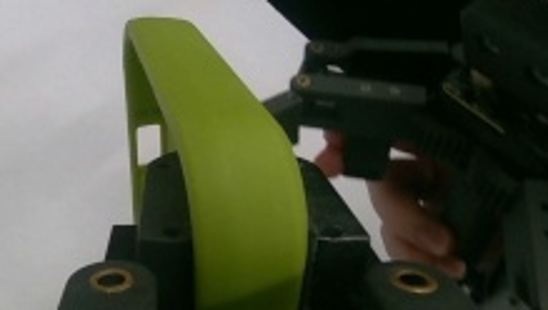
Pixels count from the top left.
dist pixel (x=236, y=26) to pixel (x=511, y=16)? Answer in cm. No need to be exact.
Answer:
about 31 centimetres
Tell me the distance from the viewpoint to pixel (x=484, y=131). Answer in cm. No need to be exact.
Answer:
about 20 centimetres
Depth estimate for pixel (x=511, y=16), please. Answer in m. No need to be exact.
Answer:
about 0.18 metres
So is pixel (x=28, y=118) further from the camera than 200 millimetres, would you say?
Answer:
yep
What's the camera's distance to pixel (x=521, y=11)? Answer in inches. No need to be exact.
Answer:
about 7 inches
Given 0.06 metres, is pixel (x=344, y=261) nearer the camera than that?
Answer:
nope
